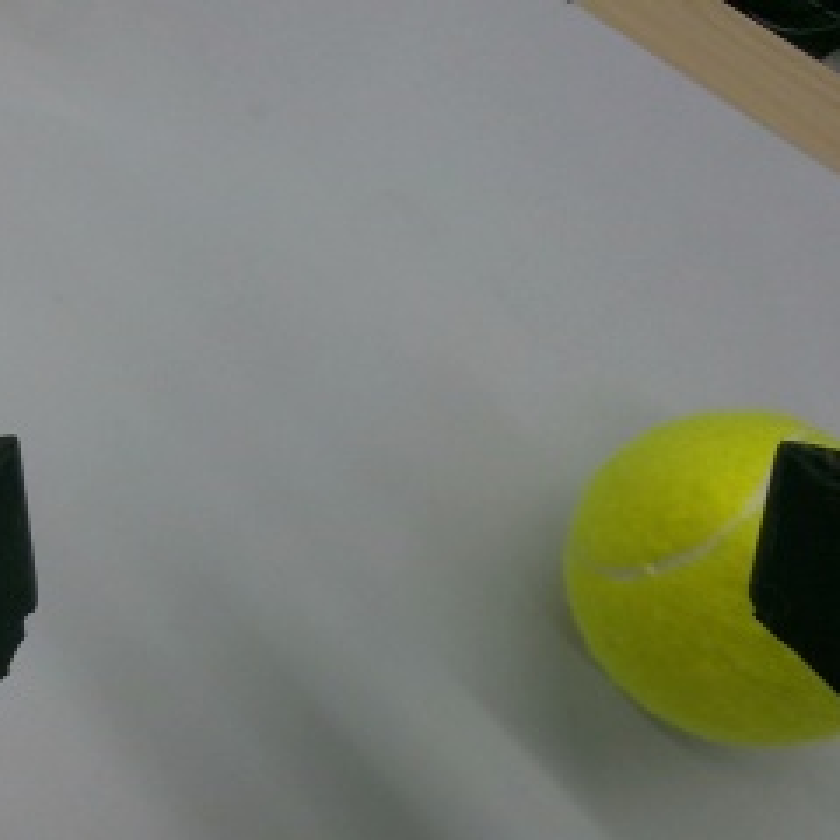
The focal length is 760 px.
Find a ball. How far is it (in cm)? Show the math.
Location: (698, 579)
Edges: (704, 415), (712, 741)
Apparent size = sqrt((712 - 704)^2 + (741 - 415)^2) = 326 px
Physical size ≈ 6.3 cm
Distance from the camera = focal length * physical size / apparent size = 760 * 6.3 / 326 = 14.7 cm
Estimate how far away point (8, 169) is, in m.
0.231
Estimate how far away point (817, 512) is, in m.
0.081
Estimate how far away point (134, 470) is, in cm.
18.9
